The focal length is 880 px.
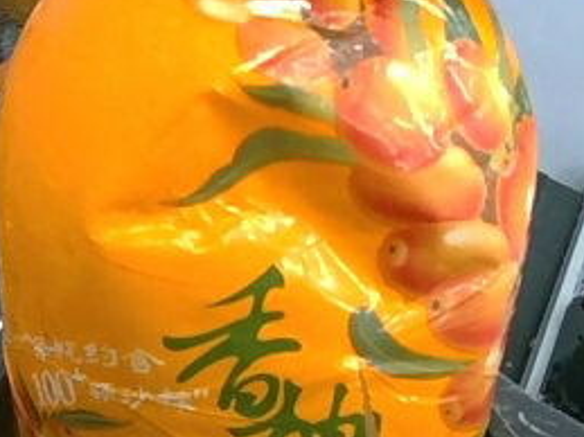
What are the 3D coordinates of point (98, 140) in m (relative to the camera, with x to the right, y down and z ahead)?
(-0.018, -0.007, 0.081)

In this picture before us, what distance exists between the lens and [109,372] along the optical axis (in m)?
0.088

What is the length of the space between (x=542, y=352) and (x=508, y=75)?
0.641 metres

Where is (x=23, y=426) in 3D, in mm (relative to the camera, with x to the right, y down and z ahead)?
(-32, 25, 104)

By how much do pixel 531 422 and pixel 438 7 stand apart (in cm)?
5.5

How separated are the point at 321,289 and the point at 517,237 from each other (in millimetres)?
23

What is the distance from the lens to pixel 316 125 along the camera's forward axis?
0.253 feet

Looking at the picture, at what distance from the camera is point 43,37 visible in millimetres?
88

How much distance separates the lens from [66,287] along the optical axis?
86 mm

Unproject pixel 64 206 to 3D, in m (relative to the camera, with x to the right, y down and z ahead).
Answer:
(-0.022, -0.001, 0.083)

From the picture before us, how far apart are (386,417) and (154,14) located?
0.149 ft

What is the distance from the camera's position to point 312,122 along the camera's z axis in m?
0.077

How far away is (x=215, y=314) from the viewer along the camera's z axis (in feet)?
0.269

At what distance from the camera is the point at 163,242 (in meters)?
0.081

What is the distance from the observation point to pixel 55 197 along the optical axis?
84mm

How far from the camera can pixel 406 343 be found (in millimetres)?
86
